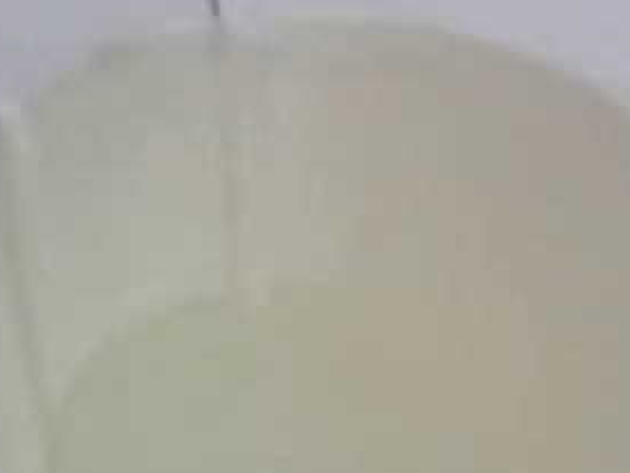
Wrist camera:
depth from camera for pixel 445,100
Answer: 11.8 centimeters
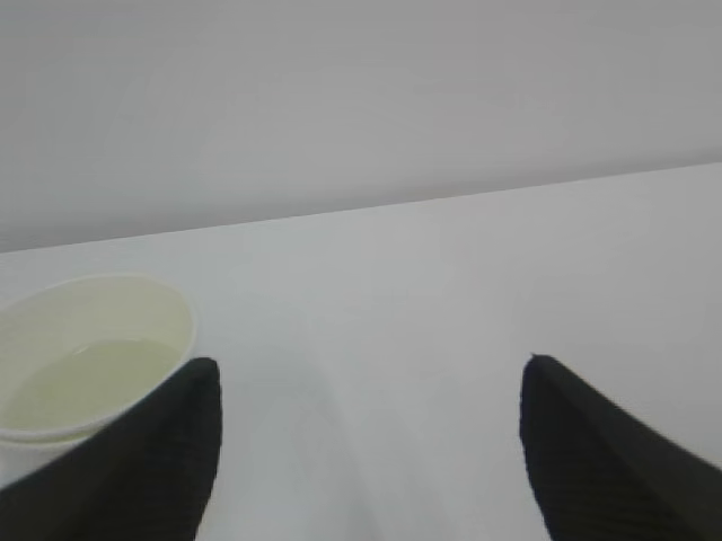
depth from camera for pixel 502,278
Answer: 35.1 centimeters
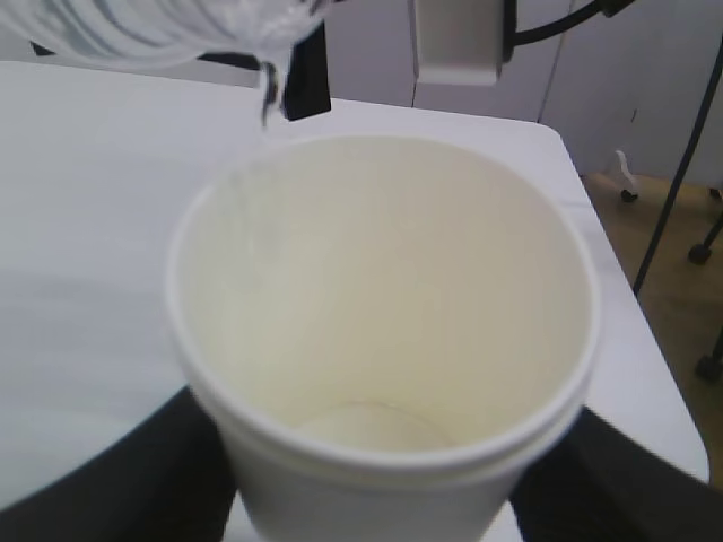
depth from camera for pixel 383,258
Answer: 12.4 centimeters
